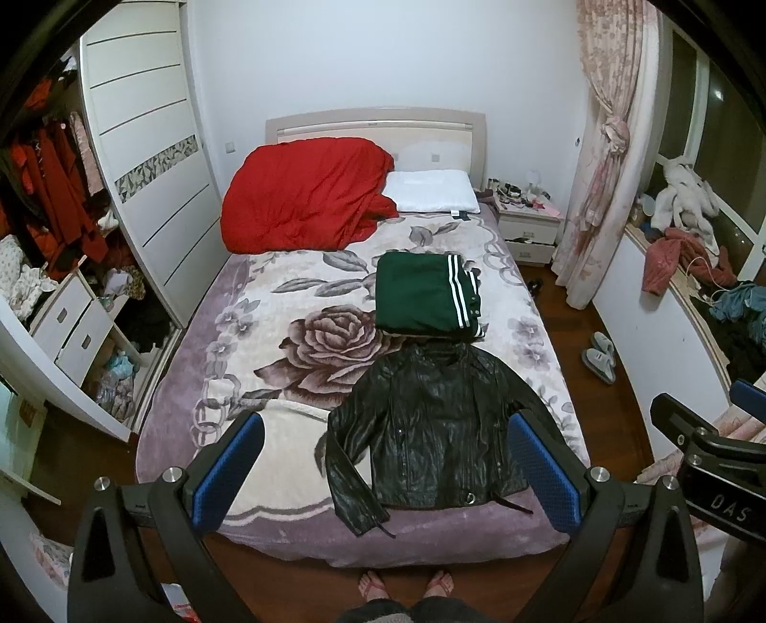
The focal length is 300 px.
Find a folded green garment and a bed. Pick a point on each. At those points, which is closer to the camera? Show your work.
Folded green garment: at (422, 292), depth ≈ 91.3 cm
Bed: at (191, 408), depth ≈ 81.7 cm
Depths: 81.7 < 91.3
Closer to the camera: bed
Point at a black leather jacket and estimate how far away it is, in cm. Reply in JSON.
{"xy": [431, 426], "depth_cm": 73.3}
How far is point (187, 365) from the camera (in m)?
0.934
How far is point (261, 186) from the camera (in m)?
1.359
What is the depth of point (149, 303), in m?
1.441
